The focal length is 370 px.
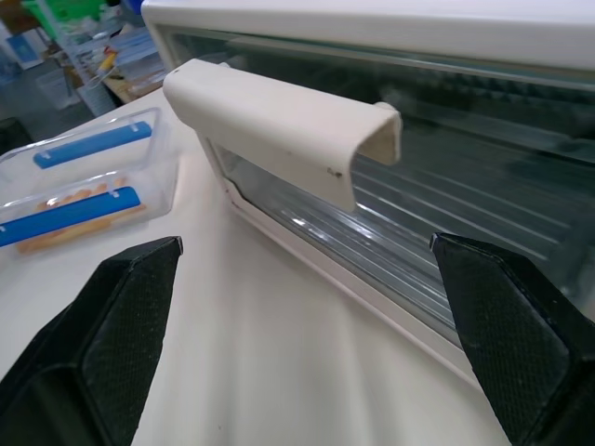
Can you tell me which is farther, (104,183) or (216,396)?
(104,183)

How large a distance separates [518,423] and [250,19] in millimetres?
169

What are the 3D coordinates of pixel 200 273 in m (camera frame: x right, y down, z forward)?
(-0.076, 0.044, 0.308)

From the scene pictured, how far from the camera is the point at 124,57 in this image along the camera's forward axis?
1.084 metres

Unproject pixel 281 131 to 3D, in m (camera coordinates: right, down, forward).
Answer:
(-0.003, -0.030, 0.122)

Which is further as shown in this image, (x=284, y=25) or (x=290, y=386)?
(x=290, y=386)

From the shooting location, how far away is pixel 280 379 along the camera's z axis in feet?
0.740

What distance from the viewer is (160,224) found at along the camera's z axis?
0.378m

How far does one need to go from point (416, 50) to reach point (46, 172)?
479 millimetres

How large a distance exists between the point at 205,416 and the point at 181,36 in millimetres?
234

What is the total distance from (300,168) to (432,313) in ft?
0.419

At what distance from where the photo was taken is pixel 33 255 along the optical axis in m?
0.388

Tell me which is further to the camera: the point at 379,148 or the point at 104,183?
the point at 104,183

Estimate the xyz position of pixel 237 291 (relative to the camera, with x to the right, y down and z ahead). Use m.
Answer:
(-0.041, 0.054, 0.283)

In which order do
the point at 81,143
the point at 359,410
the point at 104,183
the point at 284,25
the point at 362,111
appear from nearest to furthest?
the point at 362,111 → the point at 284,25 → the point at 359,410 → the point at 104,183 → the point at 81,143

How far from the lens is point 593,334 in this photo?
57 mm

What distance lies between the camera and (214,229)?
1.148ft

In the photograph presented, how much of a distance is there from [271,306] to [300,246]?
4.8cm

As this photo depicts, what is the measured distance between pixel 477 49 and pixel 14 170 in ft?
1.647

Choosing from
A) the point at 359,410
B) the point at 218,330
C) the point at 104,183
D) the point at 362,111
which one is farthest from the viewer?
the point at 104,183

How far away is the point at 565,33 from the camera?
0.082 metres

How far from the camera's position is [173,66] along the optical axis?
0.248m

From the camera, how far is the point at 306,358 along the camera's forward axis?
23.1cm
